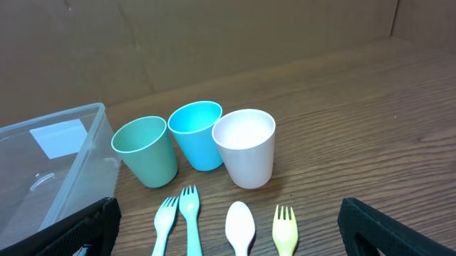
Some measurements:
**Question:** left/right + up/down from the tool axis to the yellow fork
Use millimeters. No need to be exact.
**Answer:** right by 61, then down by 125

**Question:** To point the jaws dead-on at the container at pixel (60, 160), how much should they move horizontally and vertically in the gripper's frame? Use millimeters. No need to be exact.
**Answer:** left by 293, then down by 150

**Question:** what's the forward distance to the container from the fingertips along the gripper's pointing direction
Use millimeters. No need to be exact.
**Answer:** 269

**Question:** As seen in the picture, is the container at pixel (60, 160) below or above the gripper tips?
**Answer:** above

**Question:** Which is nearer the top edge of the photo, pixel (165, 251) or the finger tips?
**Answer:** the finger tips

